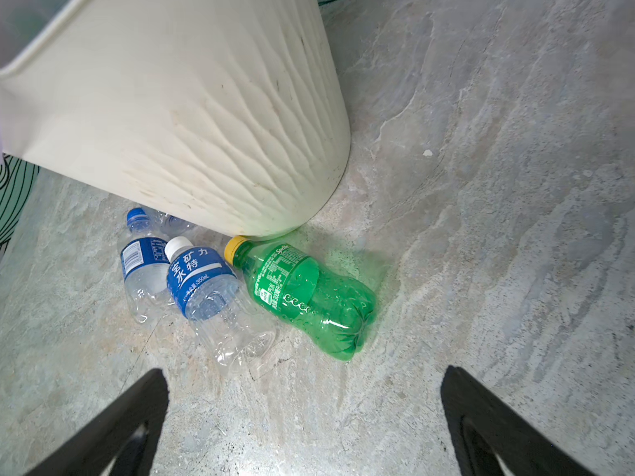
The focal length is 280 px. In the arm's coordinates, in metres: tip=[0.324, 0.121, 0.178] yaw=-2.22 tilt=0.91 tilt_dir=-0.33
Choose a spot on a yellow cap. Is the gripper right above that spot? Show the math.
Yellow cap: pixel (238, 240)
Going straight down, the gripper lands at: (375, 359)
Gap right in the image ≈ -0.124 m
Gap up in the image ≈ 0.108 m
Image right, in the arm's axes = (cos(yaw), sin(yaw)) = (cos(-2.22), sin(-2.22)) = (-0.605, -0.797)
Image up, in the arm's axes = (-sin(yaw), cos(yaw)) = (0.797, -0.605)
Move = gap right * image right + gap up * image up = -0.124 * (-0.605, -0.797) + 0.108 * (0.797, -0.605) = (0.161, 0.033) m
Goal = tip + move = (0.324, 0.121) + (0.161, 0.033) = (0.485, 0.154) m
Distance to move = sqrt(0.161^2 + 0.033^2) = 0.164 m
Lined up (within 0.02 m)? 0.164 >= 0.02, so no
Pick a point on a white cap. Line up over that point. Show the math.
White cap: pixel (181, 241)
Going straight down, the gripper lands at: (375, 359)
Gap right in the image ≈ -0.206 m
Gap up in the image ≈ 0.118 m
Image right, in the arm's axes = (cos(yaw), sin(yaw)) = (cos(-2.22), sin(-2.22)) = (-0.605, -0.797)
Image up, in the arm's axes = (-sin(yaw), cos(yaw)) = (0.797, -0.605)
Move = gap right * image right + gap up * image up = -0.206 * (-0.605, -0.797) + 0.118 * (0.797, -0.605) = (0.219, 0.093) m
Goal = tip + move = (0.324, 0.121) + (0.219, 0.093) = (0.543, 0.214) m
Distance to move = sqrt(0.219^2 + 0.093^2) = 0.238 m
Already lined up (within 0.02 m)? 0.238 >= 0.02, so no
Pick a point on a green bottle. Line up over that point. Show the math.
Green bottle: pixel (323, 302)
Going straight down, the gripper lands at: (375, 359)
Gap right in the image ≈ -0.028 m
Gap up in the image ≈ 0.042 m
Image right, in the arm's axes = (cos(yaw), sin(yaw)) = (cos(-2.22), sin(-2.22)) = (-0.605, -0.797)
Image up, in the arm's axes = (-sin(yaw), cos(yaw)) = (0.797, -0.605)
Move = gap right * image right + gap up * image up = -0.028 * (-0.605, -0.797) + 0.042 * (0.797, -0.605) = (0.050, -0.003) m
Goal = tip + move = (0.324, 0.121) + (0.050, -0.003) = (0.374, 0.118) m
Distance to move = sqrt(0.050^2 + (-0.003)^2) = 0.050 m
Already lined up (within 0.02 m)? 0.050 >= 0.02, so no
